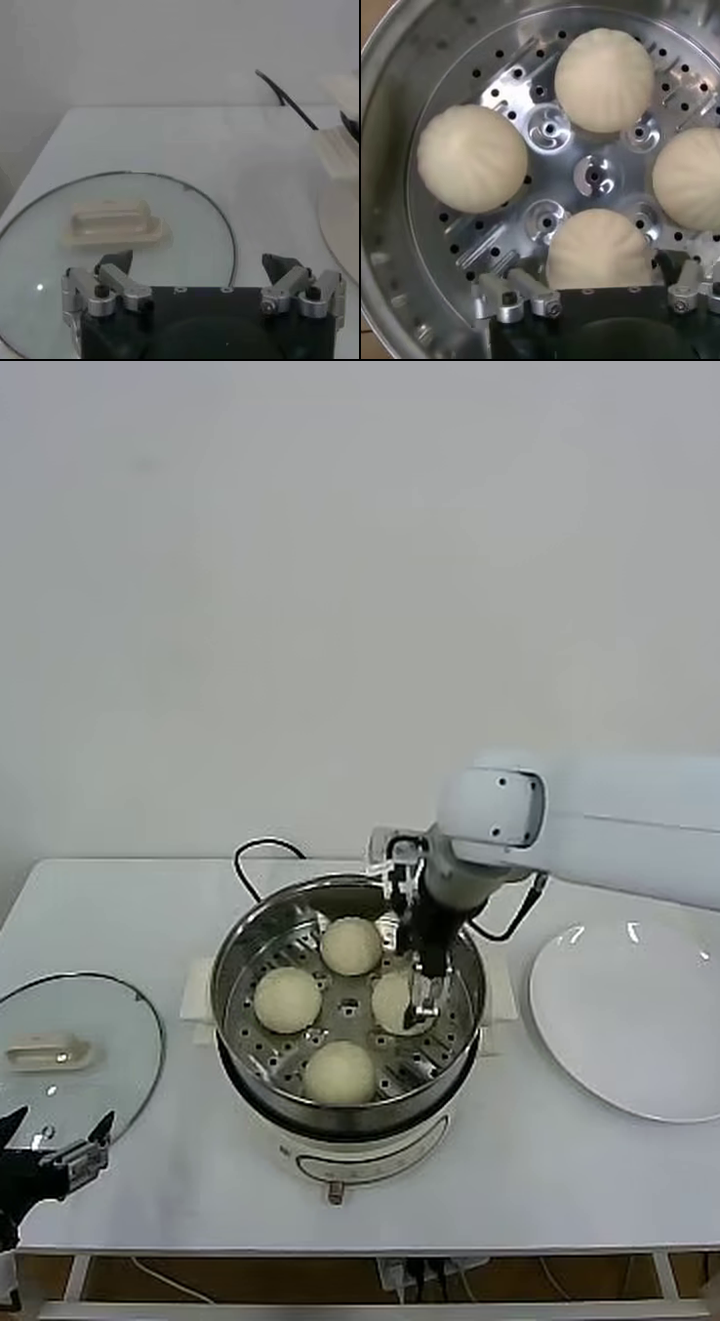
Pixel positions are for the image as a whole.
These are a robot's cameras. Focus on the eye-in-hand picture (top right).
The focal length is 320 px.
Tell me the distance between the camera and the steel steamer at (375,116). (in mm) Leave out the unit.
211
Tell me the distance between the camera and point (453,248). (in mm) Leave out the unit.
251
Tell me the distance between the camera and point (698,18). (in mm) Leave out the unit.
228
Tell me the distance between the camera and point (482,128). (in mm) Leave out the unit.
216
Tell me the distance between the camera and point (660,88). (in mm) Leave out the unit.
251
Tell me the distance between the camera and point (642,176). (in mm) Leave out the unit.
243
